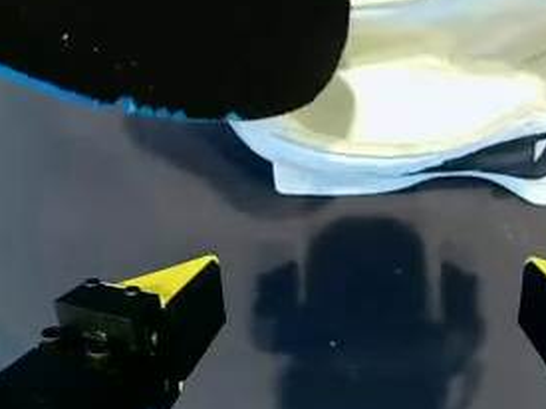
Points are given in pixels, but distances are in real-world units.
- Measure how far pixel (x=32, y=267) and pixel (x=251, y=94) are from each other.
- Roughly 29.5 centimetres in a straight line.
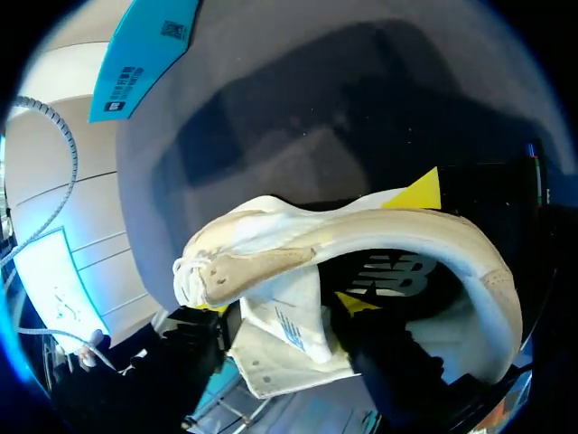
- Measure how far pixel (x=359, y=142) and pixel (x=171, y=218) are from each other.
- Roughly 31.7 centimetres in a straight line.
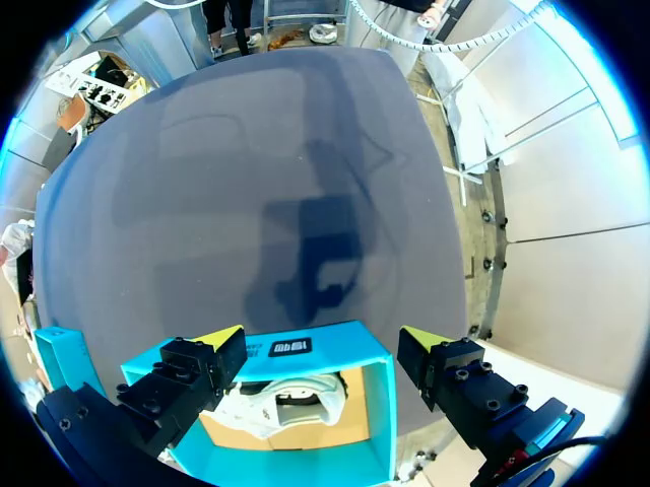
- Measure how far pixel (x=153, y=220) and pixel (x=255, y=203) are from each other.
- Roughly 21.8 centimetres in a straight line.
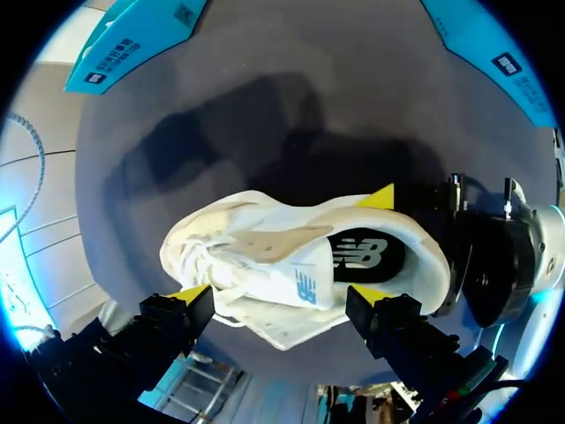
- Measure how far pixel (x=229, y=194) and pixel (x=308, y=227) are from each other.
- Roughly 13.3 centimetres in a straight line.
